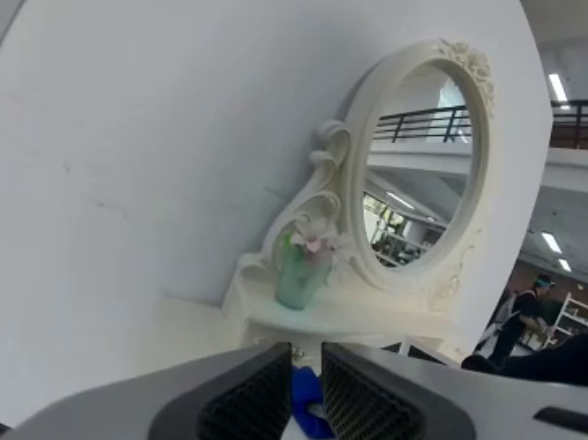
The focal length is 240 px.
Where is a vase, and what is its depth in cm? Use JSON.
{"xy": [306, 270], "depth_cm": 37.6}
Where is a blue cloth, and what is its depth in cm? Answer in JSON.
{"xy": [306, 388], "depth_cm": 27.3}
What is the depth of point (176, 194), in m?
0.396
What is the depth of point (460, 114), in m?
0.626
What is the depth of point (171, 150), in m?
0.375
